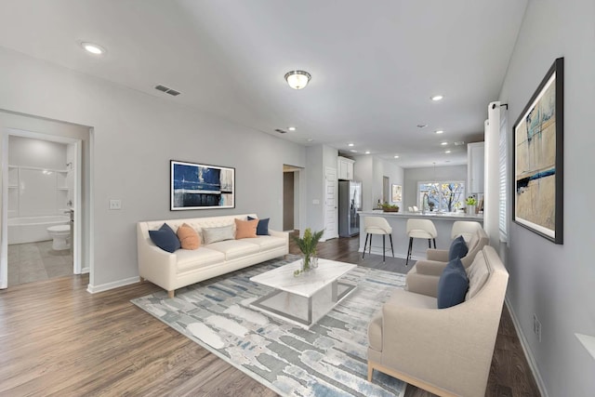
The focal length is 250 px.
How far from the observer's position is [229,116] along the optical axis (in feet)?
14.8

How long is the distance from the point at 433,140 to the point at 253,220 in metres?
4.84

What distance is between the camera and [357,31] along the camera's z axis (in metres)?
2.16

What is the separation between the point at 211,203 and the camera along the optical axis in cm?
454

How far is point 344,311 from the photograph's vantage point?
2668mm

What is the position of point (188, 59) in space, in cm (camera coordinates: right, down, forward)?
(-115, -147, 264)

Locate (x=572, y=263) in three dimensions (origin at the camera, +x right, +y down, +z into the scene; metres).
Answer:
(1.29, 0.31, 1.18)

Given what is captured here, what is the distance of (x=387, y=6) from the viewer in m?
1.88

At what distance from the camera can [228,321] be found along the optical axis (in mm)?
2451

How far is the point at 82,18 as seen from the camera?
2062mm

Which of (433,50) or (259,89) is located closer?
(433,50)

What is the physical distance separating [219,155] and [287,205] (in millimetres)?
4681

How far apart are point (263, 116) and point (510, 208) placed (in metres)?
3.70

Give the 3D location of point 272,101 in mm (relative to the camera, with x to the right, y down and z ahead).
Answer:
(-370, -1454, 3760)

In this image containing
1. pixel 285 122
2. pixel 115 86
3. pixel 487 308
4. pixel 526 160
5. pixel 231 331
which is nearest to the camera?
pixel 487 308

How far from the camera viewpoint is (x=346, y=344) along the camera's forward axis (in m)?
2.09

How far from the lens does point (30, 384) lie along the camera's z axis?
165 centimetres

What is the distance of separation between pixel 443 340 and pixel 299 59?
2.67 meters

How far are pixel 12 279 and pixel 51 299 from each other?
116cm

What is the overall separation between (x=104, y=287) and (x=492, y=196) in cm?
490

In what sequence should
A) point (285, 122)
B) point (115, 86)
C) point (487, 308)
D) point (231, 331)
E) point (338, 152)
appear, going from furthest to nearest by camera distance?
point (338, 152) → point (285, 122) → point (115, 86) → point (231, 331) → point (487, 308)

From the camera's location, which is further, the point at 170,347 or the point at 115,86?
the point at 115,86
